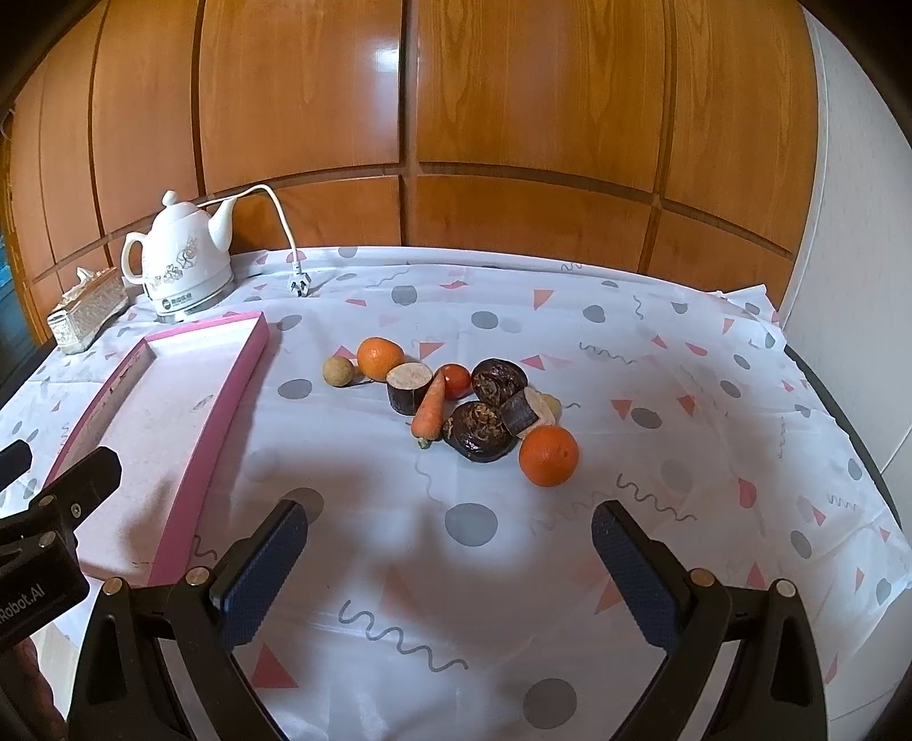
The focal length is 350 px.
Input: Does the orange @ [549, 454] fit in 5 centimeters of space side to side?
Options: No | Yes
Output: Yes
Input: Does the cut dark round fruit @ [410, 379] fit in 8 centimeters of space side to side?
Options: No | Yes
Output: Yes
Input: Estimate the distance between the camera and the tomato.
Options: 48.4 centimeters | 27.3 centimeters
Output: 27.3 centimeters
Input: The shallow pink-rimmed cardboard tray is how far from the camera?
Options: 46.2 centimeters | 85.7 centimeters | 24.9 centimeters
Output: 24.9 centimeters
